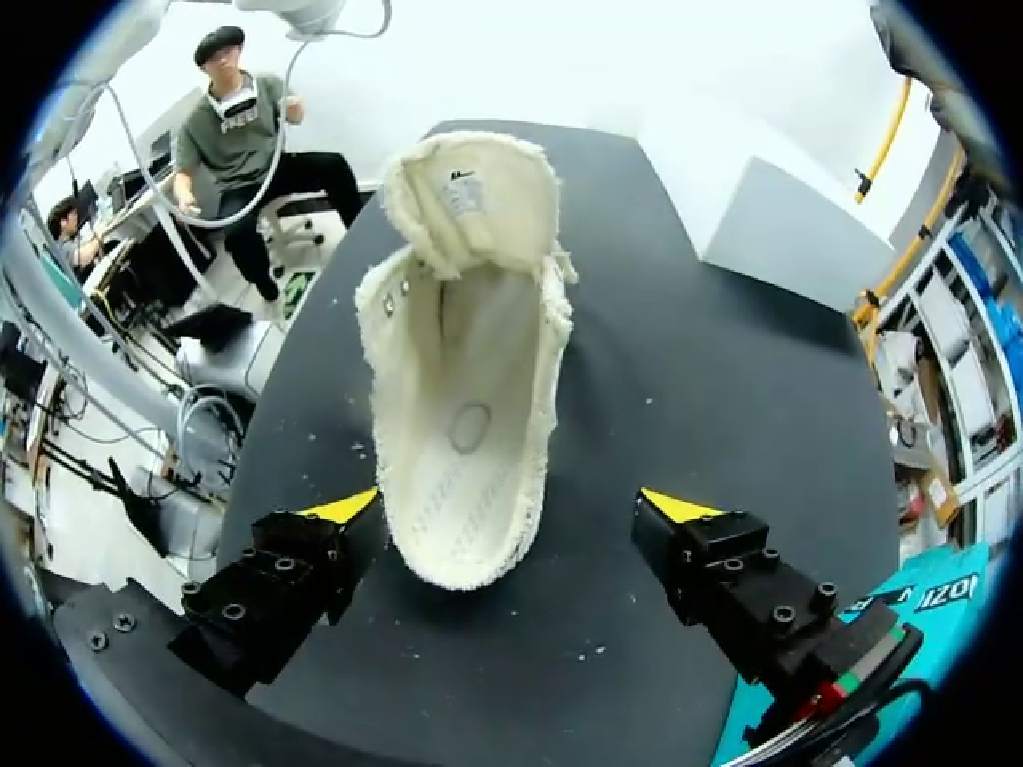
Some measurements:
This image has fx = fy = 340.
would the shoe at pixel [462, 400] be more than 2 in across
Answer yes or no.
yes
